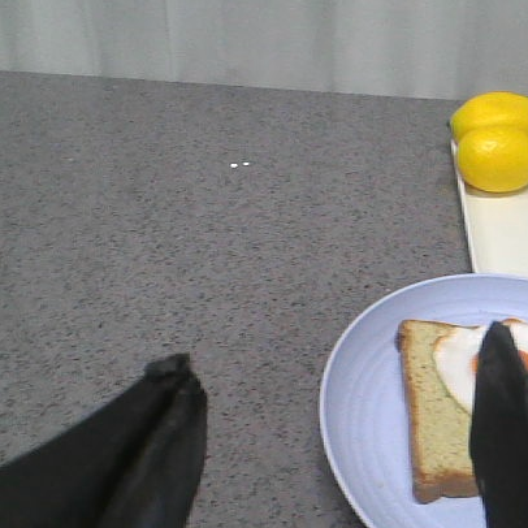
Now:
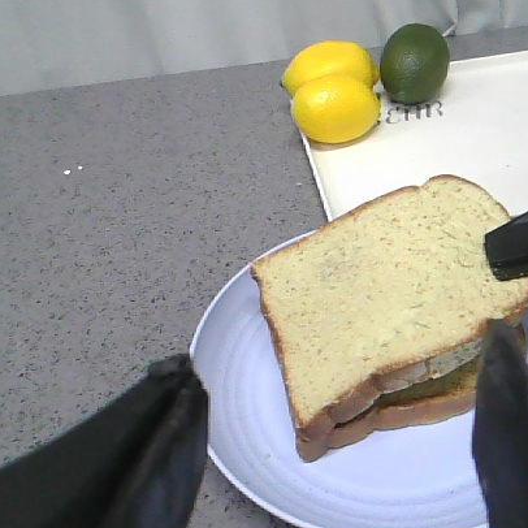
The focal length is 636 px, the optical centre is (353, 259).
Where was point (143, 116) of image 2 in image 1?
[309, 127]
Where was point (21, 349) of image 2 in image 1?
[169, 320]
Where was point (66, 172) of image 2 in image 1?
[233, 165]
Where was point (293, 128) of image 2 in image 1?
[449, 167]
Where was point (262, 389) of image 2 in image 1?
[384, 418]
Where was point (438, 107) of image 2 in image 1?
out of view
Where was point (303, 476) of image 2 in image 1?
[413, 516]
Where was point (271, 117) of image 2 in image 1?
[428, 153]
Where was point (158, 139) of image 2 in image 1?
[319, 152]
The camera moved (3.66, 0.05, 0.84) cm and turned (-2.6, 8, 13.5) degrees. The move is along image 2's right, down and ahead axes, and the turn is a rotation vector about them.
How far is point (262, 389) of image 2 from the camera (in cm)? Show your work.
Match in image 1: (384, 418)
Lens distortion: small
With the camera's turn undone = (384, 418) rotated by (2.6, -8, -13.5) degrees = (329, 387)
Parallax in x = 329 − 262 = 67 px
Pixels from centre = 329 − 353 = -24 px
Depth = (focal length × move right − pixels from centre × move ahead) / parallax = (636 × 3.66 − (-24) × 0.84) / 67 = (2327.76 − (-20.16)) / 67 = 2347.92 / 67 = 35.0 cm
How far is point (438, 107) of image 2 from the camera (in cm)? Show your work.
Match in image 1: out of view, so can't triangulate
Estimated depth ≈ 61.4 cm
